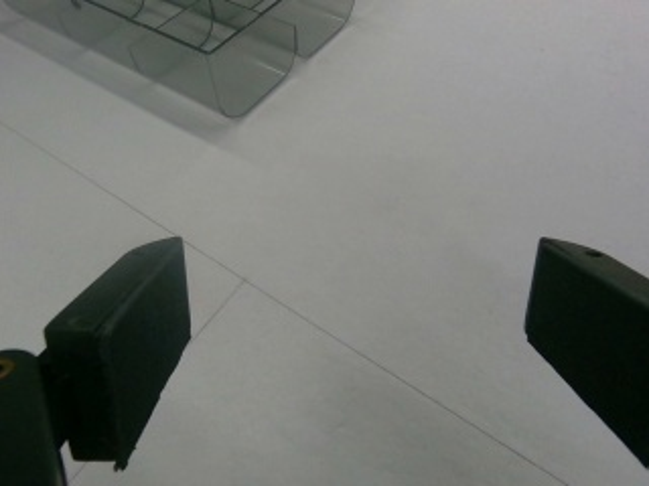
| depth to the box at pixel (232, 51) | 20.0 centimeters |
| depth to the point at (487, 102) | 23.5 centimeters |
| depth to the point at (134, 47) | 22.8 centimeters |
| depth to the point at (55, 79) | 24.7 centimeters |
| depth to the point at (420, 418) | 15.3 centimeters |
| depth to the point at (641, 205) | 20.0 centimeters |
